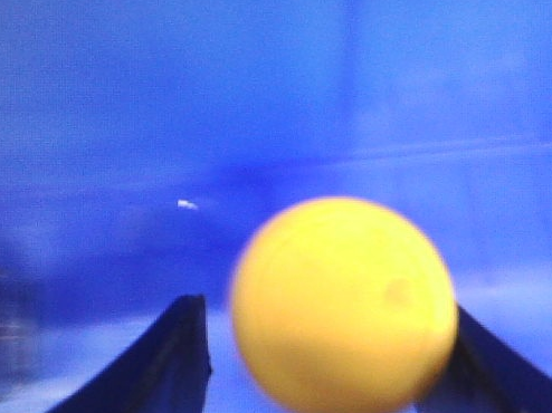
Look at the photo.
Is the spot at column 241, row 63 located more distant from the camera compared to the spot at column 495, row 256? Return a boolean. False
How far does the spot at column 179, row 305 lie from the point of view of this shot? It's about 10.8 cm away.
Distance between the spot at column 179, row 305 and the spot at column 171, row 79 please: It comes to 5.3 cm.
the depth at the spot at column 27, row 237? That's 20.4 cm.
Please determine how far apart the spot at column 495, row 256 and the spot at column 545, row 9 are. I get 9.4 cm.
